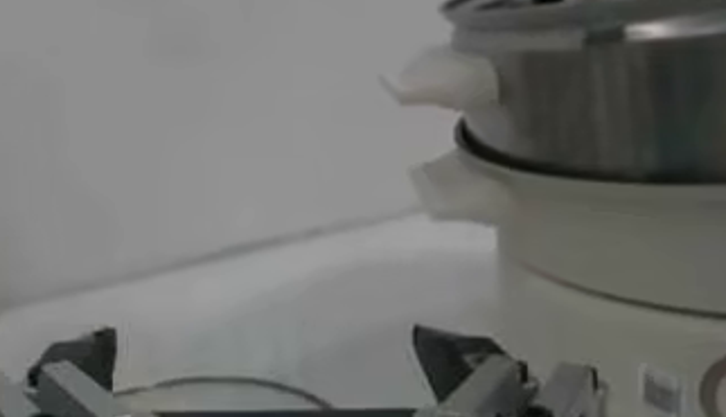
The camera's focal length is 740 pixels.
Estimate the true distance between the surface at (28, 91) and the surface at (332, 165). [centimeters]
30.7 cm

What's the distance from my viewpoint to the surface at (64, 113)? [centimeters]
68.0 cm

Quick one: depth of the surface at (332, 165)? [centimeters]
74.2 cm

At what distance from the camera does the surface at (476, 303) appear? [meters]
0.567 m

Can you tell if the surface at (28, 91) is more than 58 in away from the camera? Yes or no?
no

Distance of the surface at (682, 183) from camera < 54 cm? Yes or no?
yes

